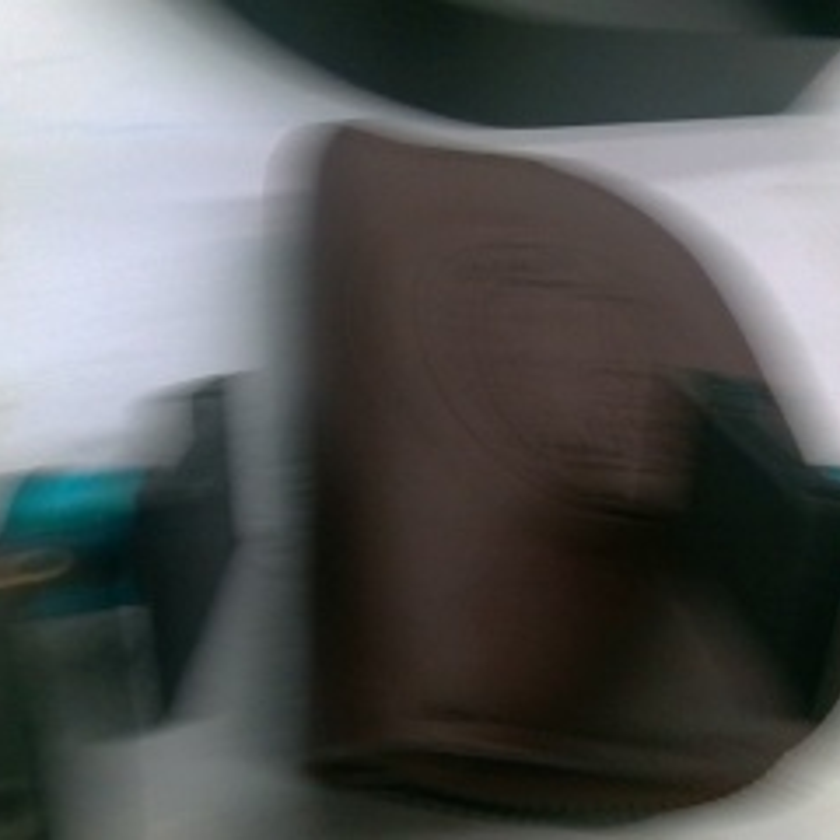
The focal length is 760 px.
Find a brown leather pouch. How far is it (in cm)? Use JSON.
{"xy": [582, 533], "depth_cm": 10.2}
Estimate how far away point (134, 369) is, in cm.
11.7
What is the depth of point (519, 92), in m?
0.182
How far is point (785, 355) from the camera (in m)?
0.183
